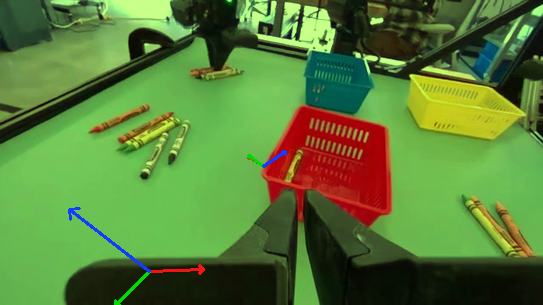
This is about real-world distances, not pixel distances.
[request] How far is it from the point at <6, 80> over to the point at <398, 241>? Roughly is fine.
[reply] 300 centimeters
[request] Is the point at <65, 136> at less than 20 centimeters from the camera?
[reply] no
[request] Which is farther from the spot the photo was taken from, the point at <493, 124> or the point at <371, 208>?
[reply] the point at <493, 124>
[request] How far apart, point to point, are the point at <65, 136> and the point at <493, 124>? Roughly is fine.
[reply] 63 centimeters
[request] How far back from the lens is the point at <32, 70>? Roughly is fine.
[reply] 234 centimeters
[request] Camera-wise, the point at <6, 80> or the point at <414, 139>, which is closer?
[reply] the point at <414, 139>
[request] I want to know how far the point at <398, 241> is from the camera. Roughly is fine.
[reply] 27 centimeters
